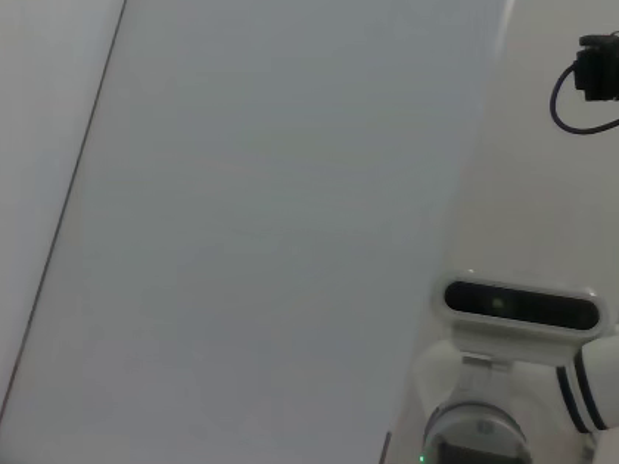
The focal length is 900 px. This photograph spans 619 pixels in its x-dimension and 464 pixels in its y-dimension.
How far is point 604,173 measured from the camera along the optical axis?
6.879ft

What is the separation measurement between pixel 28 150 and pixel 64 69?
3.66 inches

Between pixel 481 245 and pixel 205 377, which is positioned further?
pixel 481 245

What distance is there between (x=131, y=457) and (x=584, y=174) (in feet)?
4.900

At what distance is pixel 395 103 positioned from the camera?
0.924 m

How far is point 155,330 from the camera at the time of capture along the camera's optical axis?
0.916 m

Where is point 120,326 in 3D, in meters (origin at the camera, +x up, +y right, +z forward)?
(-0.098, -0.196, 0.921)

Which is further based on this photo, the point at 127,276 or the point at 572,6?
the point at 572,6

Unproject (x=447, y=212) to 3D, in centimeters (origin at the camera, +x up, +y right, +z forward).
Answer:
(1.9, 13.6, 89.7)

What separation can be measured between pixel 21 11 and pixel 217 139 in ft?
0.800

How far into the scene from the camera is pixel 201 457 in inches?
34.91

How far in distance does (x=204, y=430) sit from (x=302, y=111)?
342 millimetres

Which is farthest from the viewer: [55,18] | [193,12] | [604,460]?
[604,460]

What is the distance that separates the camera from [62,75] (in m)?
0.883

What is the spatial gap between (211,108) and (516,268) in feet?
4.259

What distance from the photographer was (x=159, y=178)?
3.095ft

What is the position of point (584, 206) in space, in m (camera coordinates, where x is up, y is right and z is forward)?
(0.057, 0.623, 2.092)

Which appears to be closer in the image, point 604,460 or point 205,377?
point 205,377

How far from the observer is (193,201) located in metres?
0.934

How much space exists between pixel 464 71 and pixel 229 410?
0.416 m

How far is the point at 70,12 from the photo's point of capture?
86.6cm

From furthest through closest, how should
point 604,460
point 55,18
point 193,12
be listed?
point 604,460, point 193,12, point 55,18

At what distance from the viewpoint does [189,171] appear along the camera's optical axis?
94.0cm
